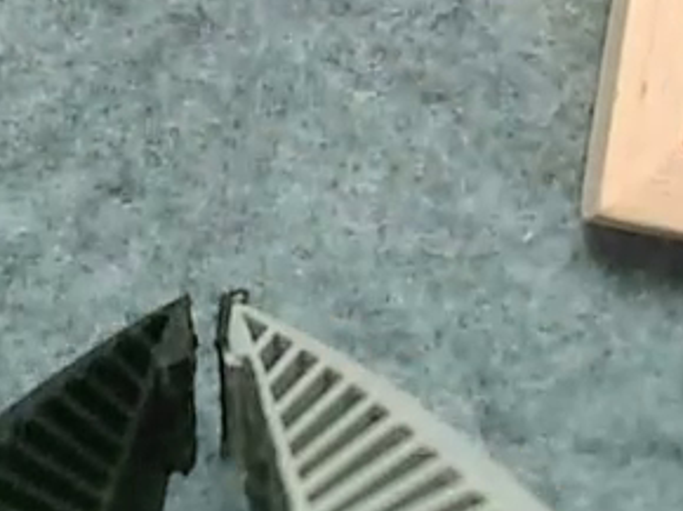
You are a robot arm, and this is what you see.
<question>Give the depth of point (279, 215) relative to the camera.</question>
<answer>Roughly 13.6 centimeters.</answer>
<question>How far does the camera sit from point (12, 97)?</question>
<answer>Roughly 13.4 centimeters.</answer>
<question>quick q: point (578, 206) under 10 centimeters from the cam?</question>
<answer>No.</answer>
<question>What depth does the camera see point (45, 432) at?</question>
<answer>Roughly 10.4 centimeters.</answer>
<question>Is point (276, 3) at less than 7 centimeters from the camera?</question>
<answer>No.</answer>
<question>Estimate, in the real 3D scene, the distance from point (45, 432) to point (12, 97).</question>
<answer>Roughly 5.0 centimeters.</answer>
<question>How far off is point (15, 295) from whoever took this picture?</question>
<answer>Roughly 13.4 centimeters.</answer>
